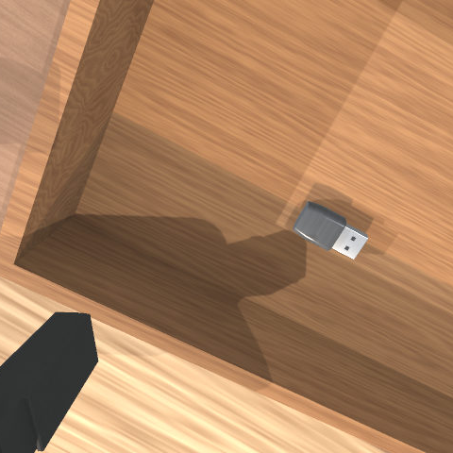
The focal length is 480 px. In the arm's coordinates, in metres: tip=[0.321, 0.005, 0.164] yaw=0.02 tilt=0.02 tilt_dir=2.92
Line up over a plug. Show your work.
Plug: pixel (328, 230)
Going straight down, the gripper lands at: (308, 196)
Offset right in the picture ≈ 0.009 m
Offset up in the picture ≈ -0.011 m
Picture right, in the arm's axes = (cos(yaw), sin(yaw)) = (cos(0.02), sin(0.02)) = (1.000, 0.020)
Picture up, in the arm's axes = (-sin(yaw), cos(yaw)) = (-0.020, 1.000)
Move = offset right * picture right + offset up * picture up = 0.009 * (1.000, 0.020) + (-0.011) * (-0.020, 1.000) = (0.009, -0.011) m
Goal = tip + move = (0.321, 0.005) + (0.009, -0.011) = (0.330, -0.006) m
Length of the move = sqrt(0.009^2 + (-0.011)^2) = 0.014 m
Already lined up (within 0.02 m)? 0.014 < 0.02, so yes
